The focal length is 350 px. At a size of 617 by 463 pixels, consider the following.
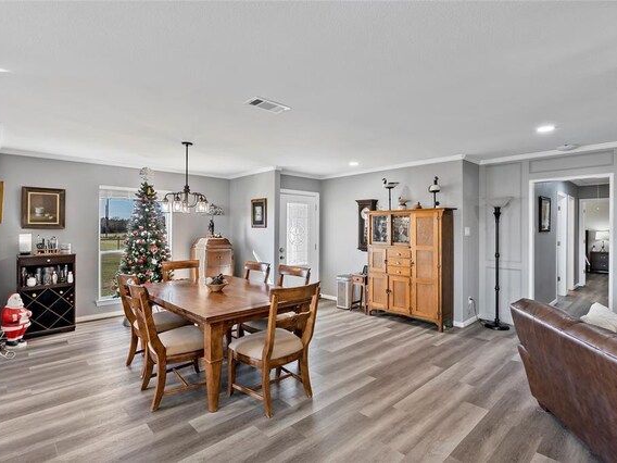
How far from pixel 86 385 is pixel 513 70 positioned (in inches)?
166

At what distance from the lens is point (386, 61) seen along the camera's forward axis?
2.12 metres

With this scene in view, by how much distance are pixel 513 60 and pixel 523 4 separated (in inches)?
22.5

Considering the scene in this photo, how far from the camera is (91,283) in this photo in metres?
5.37

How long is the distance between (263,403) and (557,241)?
6337 millimetres

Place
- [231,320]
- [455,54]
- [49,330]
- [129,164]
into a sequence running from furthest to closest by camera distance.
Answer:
[129,164], [49,330], [231,320], [455,54]

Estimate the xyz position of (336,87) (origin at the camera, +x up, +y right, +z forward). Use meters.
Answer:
(1.04, 0.20, 2.52)

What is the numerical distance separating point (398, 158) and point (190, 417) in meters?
4.10

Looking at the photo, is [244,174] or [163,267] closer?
[163,267]

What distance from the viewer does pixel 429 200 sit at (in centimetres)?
523

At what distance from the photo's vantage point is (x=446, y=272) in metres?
4.87

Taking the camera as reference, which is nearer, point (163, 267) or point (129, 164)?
point (163, 267)

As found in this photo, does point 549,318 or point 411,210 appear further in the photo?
point 411,210

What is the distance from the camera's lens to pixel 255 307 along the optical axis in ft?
9.35

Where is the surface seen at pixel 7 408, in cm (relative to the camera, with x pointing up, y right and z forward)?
(-138, -235, 281)

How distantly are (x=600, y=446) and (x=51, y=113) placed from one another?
476cm

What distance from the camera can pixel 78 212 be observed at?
529cm

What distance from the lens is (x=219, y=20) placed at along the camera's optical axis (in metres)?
1.73

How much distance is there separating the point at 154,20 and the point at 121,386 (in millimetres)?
2940

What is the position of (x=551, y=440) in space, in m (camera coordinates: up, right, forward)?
(-1.41, 1.64, 2.30)

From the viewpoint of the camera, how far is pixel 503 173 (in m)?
5.05

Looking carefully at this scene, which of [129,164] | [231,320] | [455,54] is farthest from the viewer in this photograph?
[129,164]

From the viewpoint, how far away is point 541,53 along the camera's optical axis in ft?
6.55
